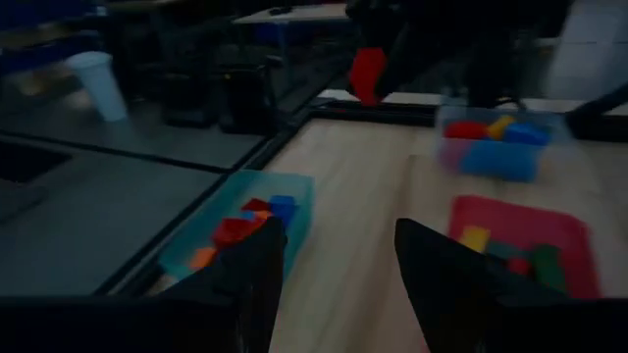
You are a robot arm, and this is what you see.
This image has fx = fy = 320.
### Which direction, right or left, do you sweep the orange block at (x=206, y=253) to get it closer to the gripper, as the camera sees it?
right

### Which way does the yellow block at (x=476, y=235) slide in the picture if it's pulled away from the orange block at (x=206, y=253), left or right?
right

### Pulling the yellow block at (x=476, y=235) to centre it in the picture: is the trailing edge its left or right side?
right

